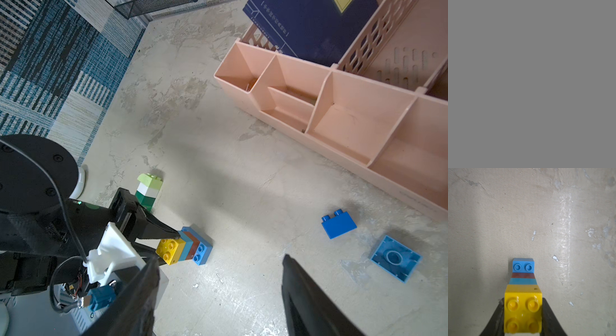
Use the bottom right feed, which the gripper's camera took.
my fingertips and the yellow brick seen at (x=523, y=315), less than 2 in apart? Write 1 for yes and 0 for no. 1
